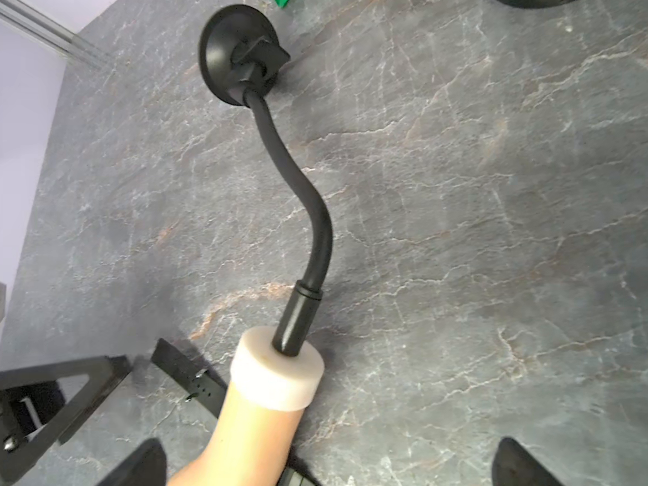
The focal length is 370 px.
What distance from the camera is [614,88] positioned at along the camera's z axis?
17.1cm

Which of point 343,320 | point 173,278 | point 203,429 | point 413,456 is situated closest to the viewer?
point 413,456

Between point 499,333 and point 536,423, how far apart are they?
1.48 inches

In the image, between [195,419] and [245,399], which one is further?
[195,419]

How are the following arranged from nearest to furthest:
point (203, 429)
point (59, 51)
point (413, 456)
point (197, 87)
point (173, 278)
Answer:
point (413, 456)
point (203, 429)
point (173, 278)
point (197, 87)
point (59, 51)

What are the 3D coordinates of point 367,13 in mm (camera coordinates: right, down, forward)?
(31, -153, 270)

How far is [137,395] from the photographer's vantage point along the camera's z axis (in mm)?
334

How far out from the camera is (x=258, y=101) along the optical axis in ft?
0.839

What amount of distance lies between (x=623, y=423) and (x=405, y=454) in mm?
94

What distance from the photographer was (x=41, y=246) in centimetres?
55.1

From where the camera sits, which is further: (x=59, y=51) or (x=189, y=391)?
(x=59, y=51)

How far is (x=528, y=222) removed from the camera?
0.179 meters

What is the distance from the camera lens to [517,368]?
169mm

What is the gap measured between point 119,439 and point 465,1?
42.0cm

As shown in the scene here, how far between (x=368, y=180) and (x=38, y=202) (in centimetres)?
60.5

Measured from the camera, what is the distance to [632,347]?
5.82 inches

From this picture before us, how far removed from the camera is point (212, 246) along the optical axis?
1.040 ft

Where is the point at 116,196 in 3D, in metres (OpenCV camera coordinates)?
(-0.245, -0.051, 0.442)

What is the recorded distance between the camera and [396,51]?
0.248 m

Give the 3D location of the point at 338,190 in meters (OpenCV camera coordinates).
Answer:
(0.010, -0.033, 0.251)

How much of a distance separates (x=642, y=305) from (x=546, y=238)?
0.142 ft

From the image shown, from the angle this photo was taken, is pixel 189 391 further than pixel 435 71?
Yes

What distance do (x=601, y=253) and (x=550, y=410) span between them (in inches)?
2.63
